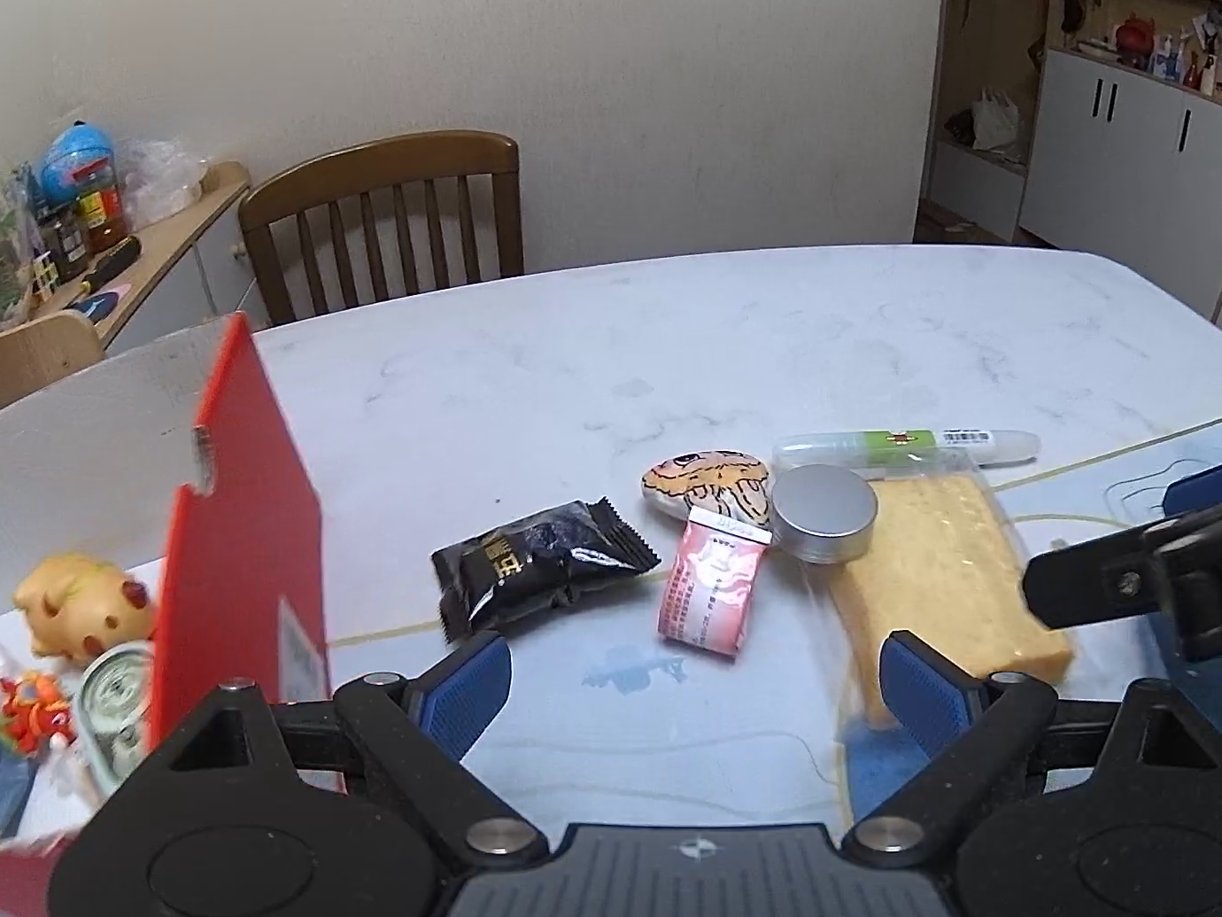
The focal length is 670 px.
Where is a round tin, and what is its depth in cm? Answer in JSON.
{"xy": [823, 509], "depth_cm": 23.7}
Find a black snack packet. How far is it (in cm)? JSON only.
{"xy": [543, 561], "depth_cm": 23.2}
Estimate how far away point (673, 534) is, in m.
0.278
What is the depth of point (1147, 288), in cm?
53.1
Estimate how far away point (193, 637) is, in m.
0.116
